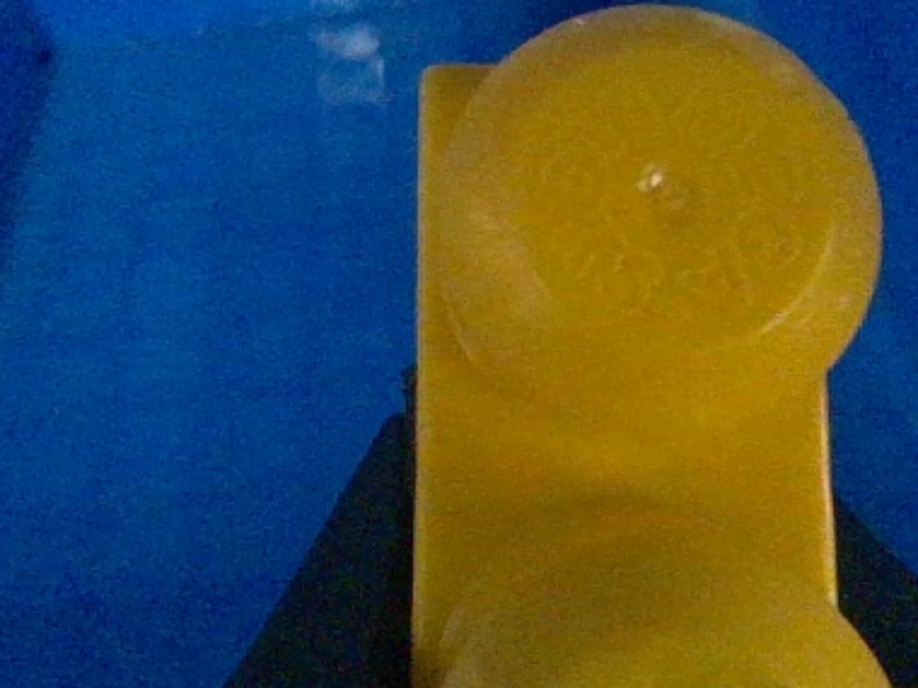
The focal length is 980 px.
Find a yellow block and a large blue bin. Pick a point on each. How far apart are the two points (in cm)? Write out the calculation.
Yellow block: at (655, 220), depth ≈ 6.3 cm
Large blue bin: at (27, 208), depth ≈ 36.8 cm
Offset across the image ≈ 18.4 cm
Depth offset = 36.8 - 6.3 = 30.5 cm
Total distance = √(offset across the image² + depth offset²) = √(18.4² + 30.5²) = 35.6 cm
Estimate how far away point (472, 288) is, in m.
0.064
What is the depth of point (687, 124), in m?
0.066
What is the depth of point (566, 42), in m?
0.068
